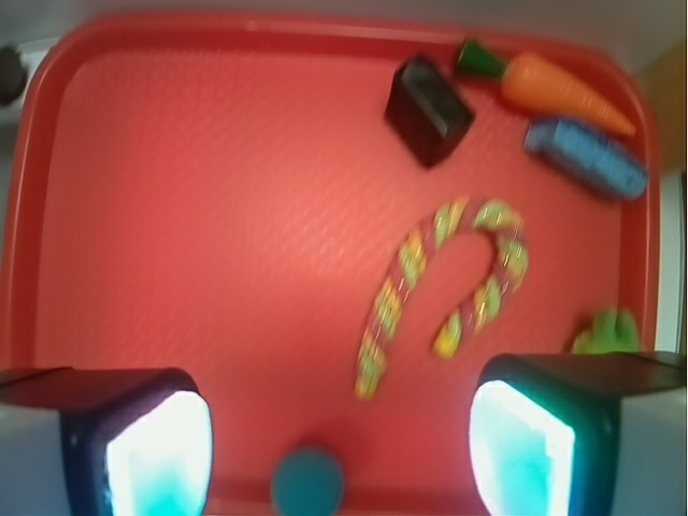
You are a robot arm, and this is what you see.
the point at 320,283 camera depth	22 cm
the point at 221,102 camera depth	22 cm
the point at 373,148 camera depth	22 cm
